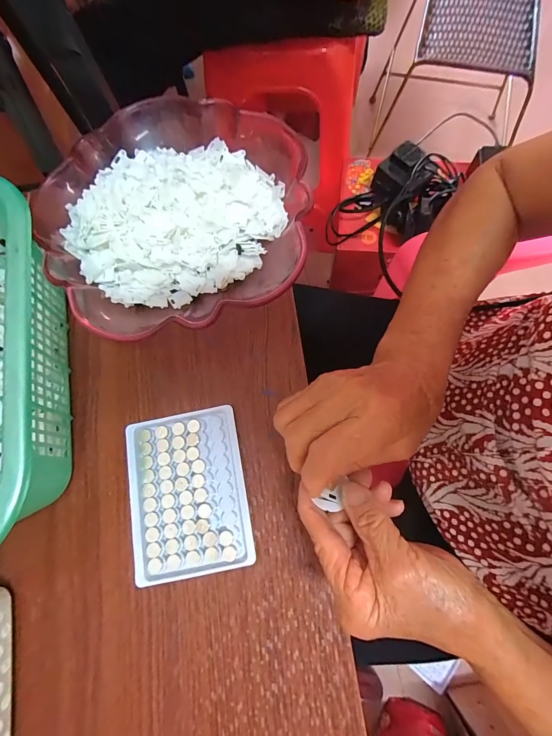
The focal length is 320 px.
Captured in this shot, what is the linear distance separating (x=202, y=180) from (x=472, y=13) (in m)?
0.91

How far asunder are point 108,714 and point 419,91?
4.920ft

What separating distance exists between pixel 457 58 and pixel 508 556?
37.23 inches

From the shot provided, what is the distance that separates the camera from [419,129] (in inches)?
45.87

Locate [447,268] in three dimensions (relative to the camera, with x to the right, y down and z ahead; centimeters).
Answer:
(13.3, -7.7, 24.9)

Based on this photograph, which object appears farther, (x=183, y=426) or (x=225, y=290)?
(x=225, y=290)

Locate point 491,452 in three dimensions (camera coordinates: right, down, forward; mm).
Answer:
(168, 66, 252)

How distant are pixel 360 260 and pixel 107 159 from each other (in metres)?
0.40

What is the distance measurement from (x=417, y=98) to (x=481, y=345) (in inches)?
45.61

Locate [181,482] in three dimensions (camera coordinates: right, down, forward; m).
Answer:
(-0.080, 0.098, 0.275)

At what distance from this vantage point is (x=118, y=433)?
30.1 centimetres

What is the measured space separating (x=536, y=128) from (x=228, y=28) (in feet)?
7.42

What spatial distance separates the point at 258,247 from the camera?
322mm

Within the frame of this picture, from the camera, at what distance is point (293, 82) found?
0.58 meters

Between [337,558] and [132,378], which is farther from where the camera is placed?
[132,378]

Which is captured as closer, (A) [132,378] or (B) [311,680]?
(B) [311,680]

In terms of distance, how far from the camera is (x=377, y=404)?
0.597 feet

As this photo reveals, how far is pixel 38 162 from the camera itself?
1.297ft

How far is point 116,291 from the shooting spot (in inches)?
12.06

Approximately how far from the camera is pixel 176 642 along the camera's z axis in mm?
250

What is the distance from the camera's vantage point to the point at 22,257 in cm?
24.0
